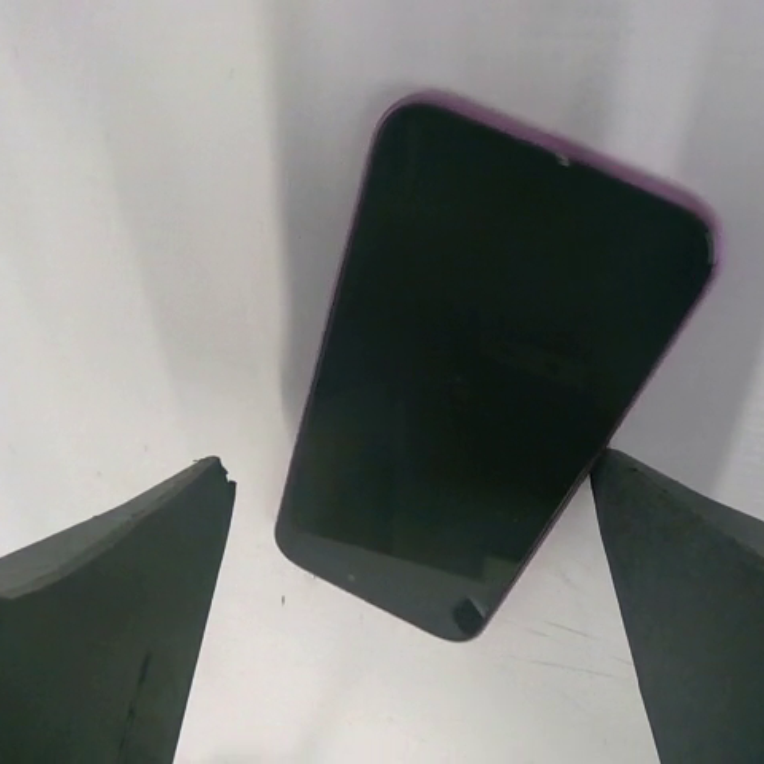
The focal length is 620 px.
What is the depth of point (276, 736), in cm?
29.8
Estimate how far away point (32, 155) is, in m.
0.165
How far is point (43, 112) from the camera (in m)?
0.156
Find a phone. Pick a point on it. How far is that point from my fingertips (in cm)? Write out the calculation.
Where the fingertips would meet: pixel (411, 463), depth ≈ 14.9 cm
Phone: pixel (522, 274), depth ≈ 12.8 cm
Ahead = object depth - fingertip depth = 12.8 - 14.9 = -2.1 cm
Right of the fingertips ≈ 2.3 cm
Down from the fingertips ≈ -4.1 cm
Distance = √(ahead² + right² + down²) = √((-2.1)² + 2.3² + (-4.1)²) = 5.1 cm
